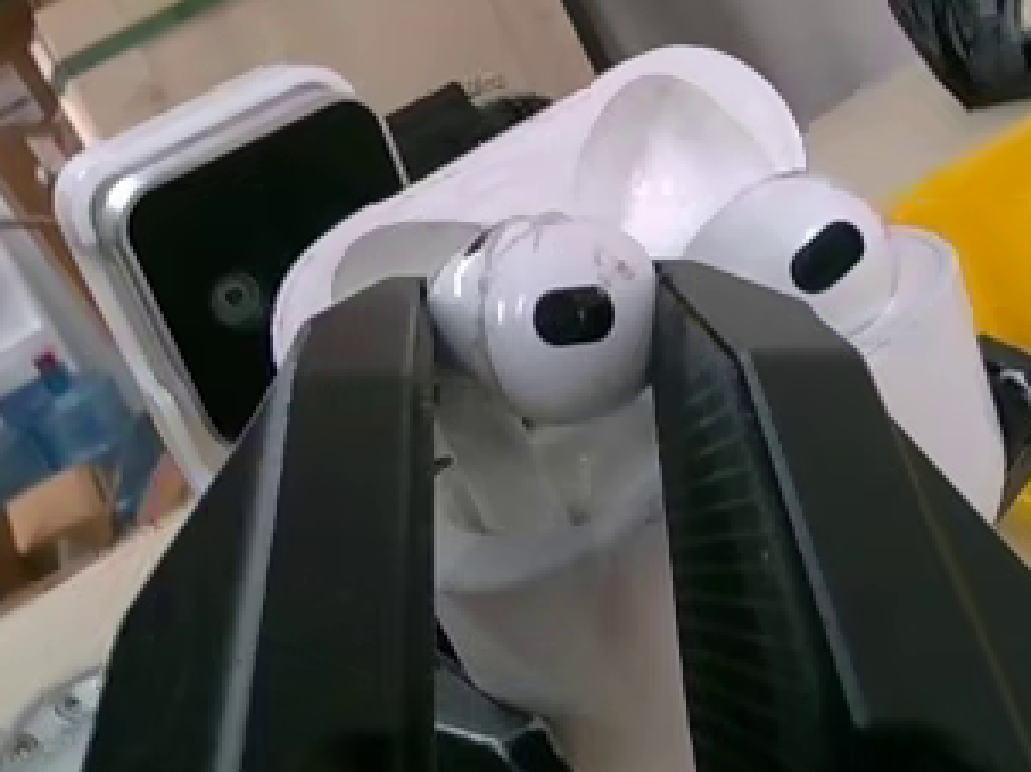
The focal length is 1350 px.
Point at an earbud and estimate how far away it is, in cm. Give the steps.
Position in the image: (544, 305)
Edges: (542, 216), (542, 421)
Size in the image = 421 - 216 = 205 px
Real size: about 1.5 cm
Depth = focal length * real size / size in the image = 1350 * 1.5 / 205 = 9.9 cm
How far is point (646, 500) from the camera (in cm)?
10.6
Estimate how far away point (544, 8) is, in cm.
115.3
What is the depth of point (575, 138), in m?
0.13
